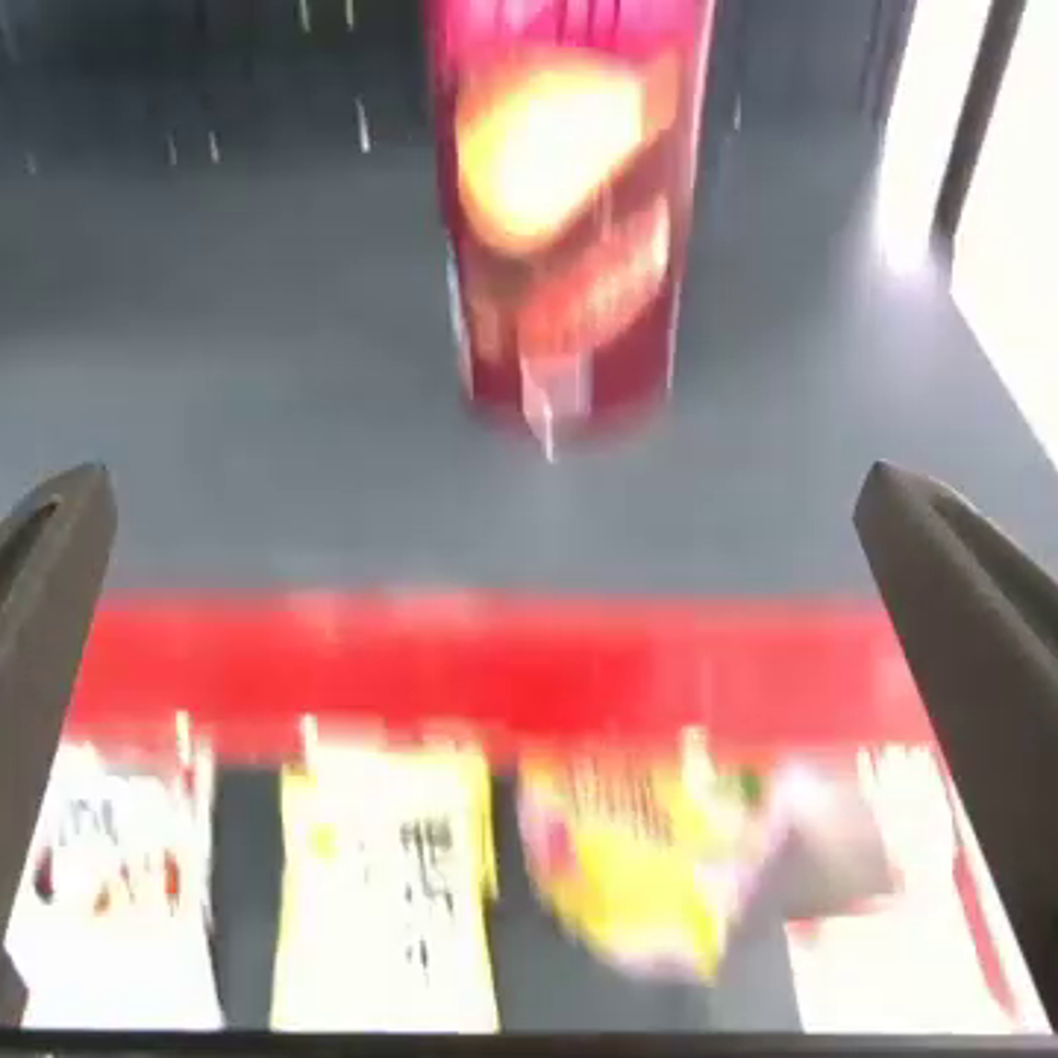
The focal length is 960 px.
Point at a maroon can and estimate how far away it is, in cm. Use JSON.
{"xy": [565, 74], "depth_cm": 23.8}
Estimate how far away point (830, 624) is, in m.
0.27
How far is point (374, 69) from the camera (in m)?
0.47
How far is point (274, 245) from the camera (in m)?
0.43
